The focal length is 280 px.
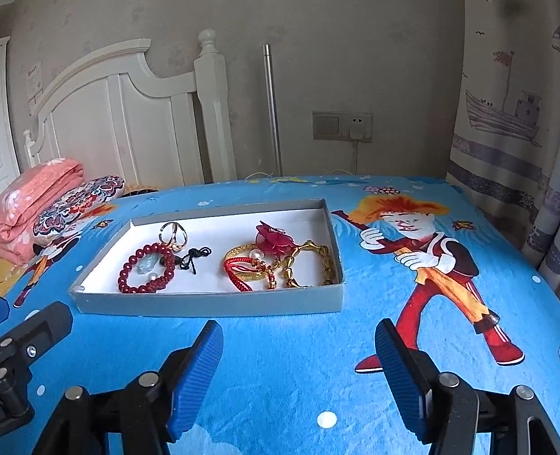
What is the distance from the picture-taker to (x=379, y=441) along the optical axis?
124 mm

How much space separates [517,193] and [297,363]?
501 mm

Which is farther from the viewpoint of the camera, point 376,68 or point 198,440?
point 376,68

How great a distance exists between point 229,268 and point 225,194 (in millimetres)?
246

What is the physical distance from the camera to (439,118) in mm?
664

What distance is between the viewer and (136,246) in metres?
0.359

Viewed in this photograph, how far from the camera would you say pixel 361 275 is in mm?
269

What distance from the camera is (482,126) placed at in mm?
388

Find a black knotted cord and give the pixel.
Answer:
[193, 257]

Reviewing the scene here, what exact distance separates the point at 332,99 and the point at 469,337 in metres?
0.737

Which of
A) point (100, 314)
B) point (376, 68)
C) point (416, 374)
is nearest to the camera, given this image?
point (416, 374)

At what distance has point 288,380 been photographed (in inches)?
6.91

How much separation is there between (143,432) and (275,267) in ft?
0.785

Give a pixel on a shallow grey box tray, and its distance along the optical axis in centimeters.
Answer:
[208,304], 22.8 centimeters

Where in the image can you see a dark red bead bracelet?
(128,284)

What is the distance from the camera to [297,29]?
2.185ft

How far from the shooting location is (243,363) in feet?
0.631

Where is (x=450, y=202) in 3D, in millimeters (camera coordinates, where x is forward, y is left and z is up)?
(409, -290, 49)

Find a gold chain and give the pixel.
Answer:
[326,261]

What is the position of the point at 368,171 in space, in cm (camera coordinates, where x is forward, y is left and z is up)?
(81.2, -26.9, 17.7)

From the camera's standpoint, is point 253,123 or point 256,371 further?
point 253,123
